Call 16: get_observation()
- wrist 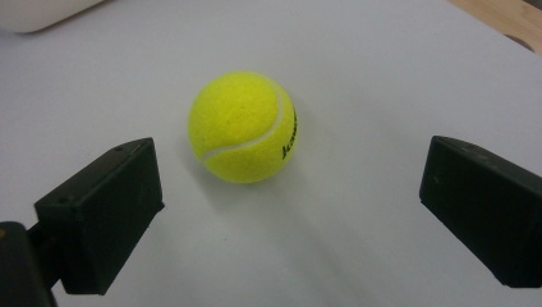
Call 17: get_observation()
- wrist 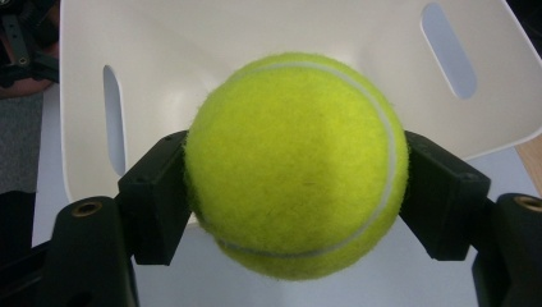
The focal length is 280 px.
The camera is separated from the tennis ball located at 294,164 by 2.1 inches.
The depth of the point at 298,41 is 11.3 inches.
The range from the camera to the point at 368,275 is 9.9 inches.
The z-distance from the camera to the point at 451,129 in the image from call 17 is 8.0 inches.
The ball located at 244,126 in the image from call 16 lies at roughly 5.5 inches from the camera.
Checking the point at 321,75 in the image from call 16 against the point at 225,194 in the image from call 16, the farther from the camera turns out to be the point at 321,75 in the image from call 16.
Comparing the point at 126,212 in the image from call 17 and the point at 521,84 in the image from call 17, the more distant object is the point at 521,84 in the image from call 17.
